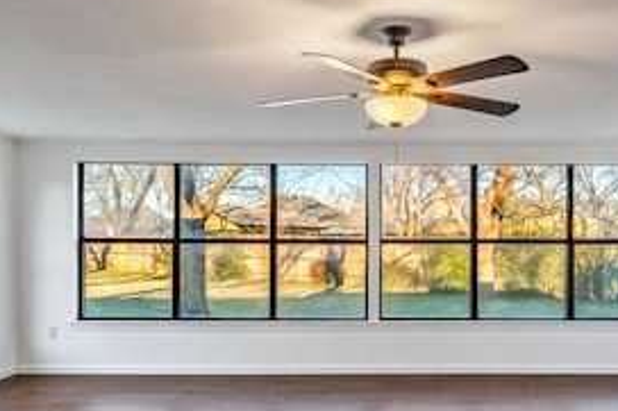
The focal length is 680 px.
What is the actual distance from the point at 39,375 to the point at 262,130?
133 inches

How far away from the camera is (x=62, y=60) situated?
4.14 metres

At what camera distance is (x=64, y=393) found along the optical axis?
5.97m

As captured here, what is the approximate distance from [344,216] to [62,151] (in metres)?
2.94

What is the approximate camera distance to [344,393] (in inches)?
228

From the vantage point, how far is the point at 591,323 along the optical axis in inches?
263

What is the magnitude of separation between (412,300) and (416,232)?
72 centimetres

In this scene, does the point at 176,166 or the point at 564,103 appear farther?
the point at 176,166

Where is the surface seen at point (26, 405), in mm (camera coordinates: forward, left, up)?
(5535, 2283, -1642)

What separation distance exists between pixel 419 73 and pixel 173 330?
4.42 meters

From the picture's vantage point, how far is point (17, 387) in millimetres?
6310

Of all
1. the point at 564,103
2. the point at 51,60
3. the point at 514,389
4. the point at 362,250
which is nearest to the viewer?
the point at 51,60

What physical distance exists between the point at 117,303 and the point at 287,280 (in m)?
1.78

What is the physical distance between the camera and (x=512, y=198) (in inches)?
276

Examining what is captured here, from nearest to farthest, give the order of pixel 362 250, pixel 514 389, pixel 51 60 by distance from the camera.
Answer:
pixel 51 60
pixel 514 389
pixel 362 250

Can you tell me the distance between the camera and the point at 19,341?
706 centimetres

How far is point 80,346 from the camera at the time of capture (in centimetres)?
700

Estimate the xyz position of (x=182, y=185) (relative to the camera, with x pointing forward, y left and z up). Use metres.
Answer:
(7.18, 1.29, 0.18)

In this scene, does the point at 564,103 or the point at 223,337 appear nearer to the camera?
the point at 564,103

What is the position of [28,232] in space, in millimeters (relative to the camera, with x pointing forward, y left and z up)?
(7113, 2837, -309)

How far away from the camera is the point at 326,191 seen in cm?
714

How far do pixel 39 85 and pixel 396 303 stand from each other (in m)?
3.94
